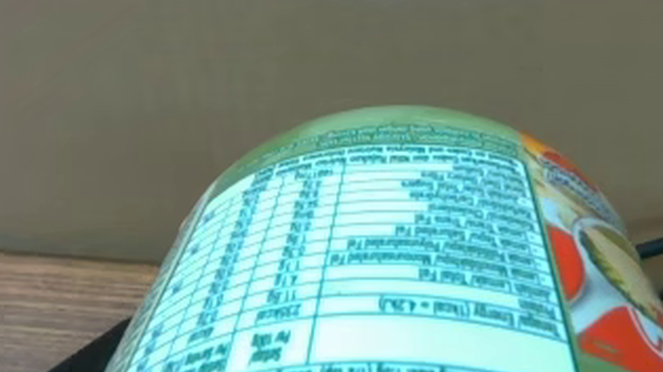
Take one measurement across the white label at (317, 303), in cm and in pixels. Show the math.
Actual size ≈ 4.1 cm
Edge pixels: (145, 318), (554, 284)
Size in pixels = √((554 − 145)² + (318 − 284)²) = 410 px
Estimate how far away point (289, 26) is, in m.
0.21
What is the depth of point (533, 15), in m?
0.20
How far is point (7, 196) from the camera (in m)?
0.28
